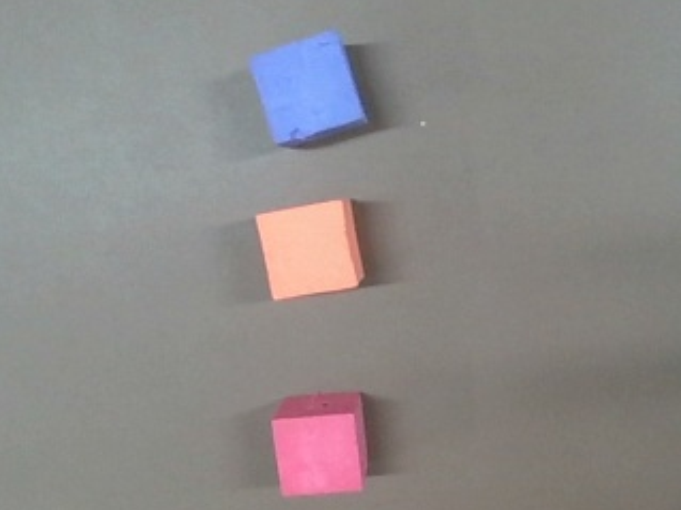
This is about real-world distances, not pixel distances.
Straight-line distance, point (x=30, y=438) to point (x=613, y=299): 47.0 cm.
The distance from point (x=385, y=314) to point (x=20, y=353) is 28.7 cm.
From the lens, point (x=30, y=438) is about 66.5 cm away.
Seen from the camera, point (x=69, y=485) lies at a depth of 66.6 cm.
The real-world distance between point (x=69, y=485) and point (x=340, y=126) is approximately 36.2 cm.
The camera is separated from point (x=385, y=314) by 63.0 cm.
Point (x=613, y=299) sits 61.3 cm from the camera.
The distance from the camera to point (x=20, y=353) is 65.9 cm.
